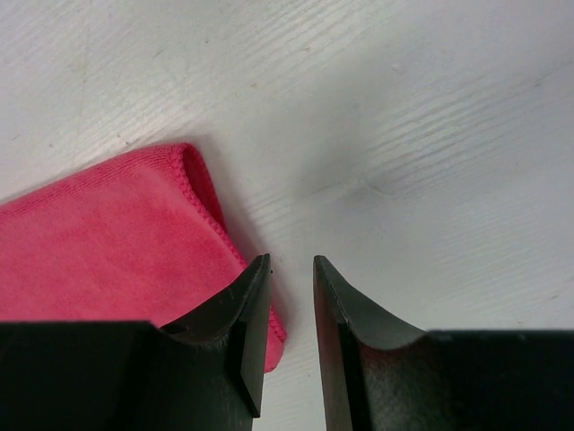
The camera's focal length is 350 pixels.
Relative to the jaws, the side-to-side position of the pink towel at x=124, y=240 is 9.4 centimetres left.
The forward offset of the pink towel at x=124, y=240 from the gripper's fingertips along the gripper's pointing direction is 3.6 centimetres.
